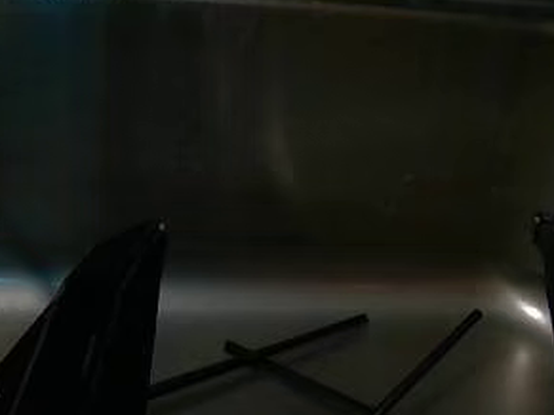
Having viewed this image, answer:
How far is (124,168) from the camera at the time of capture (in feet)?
1.342

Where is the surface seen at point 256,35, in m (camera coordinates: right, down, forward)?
(-0.010, -0.085, 0.373)

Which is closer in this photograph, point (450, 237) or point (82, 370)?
point (82, 370)

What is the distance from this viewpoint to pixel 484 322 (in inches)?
18.42

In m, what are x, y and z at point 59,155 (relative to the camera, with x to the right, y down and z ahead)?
(-0.113, -0.028, 0.401)

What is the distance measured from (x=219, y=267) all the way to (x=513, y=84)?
0.635 feet

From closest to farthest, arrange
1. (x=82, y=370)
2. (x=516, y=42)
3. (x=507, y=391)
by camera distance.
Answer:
(x=82, y=370)
(x=516, y=42)
(x=507, y=391)

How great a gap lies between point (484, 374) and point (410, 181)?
0.387 feet

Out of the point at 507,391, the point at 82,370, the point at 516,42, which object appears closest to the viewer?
the point at 82,370

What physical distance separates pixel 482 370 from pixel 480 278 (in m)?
0.055

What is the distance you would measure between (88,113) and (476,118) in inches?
7.99

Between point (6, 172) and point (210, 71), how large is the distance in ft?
0.396

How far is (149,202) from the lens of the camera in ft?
1.390

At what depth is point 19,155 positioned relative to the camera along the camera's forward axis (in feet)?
1.309

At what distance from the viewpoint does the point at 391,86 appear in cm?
39.3

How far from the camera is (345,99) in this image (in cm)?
39.6

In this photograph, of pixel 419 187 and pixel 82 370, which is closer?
pixel 82 370

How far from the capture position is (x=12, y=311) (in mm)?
430

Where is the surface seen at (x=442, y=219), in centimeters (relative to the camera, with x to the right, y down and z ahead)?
(9.6, 0.7, 44.6)

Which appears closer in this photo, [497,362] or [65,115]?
[65,115]

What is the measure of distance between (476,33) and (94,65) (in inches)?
7.55

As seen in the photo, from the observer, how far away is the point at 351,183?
1.400ft

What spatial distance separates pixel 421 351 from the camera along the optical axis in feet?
1.481
